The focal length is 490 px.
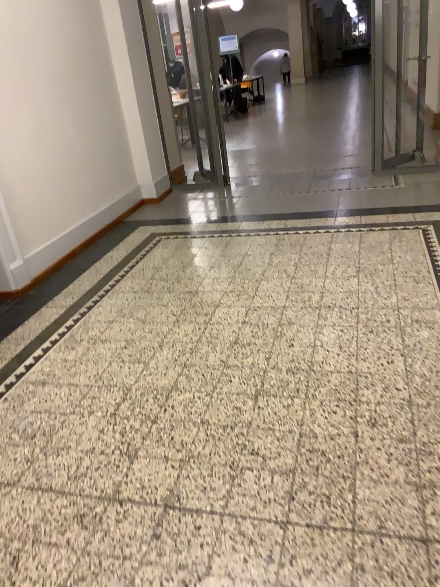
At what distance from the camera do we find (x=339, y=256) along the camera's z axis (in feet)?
11.0

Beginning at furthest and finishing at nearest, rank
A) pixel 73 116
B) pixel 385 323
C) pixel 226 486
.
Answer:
pixel 73 116
pixel 385 323
pixel 226 486

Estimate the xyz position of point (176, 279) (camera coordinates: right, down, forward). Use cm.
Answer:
(-29, -5, 332)

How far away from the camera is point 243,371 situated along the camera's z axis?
89.4 inches

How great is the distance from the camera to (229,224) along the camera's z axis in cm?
429

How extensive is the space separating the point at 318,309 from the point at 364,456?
1.10 metres

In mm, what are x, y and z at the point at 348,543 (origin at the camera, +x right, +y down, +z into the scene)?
(374, 741, 1409)

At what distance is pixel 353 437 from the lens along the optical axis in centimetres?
178

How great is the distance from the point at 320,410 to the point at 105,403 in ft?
3.09

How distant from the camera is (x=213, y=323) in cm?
271

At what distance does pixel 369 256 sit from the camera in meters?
3.27

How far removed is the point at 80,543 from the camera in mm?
1524

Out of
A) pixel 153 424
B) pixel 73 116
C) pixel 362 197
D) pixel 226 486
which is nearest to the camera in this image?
pixel 226 486

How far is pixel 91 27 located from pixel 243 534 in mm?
4560

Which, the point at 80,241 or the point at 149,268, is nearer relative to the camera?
the point at 149,268

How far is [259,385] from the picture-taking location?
2.15 m

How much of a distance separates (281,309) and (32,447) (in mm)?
1451

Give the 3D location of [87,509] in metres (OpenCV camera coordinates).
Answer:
(-0.45, 0.75, 1.65)

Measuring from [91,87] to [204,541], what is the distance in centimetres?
411

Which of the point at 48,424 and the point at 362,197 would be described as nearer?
the point at 48,424

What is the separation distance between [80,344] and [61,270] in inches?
49.7

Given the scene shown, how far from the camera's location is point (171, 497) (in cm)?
165

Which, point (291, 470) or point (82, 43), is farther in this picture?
point (82, 43)
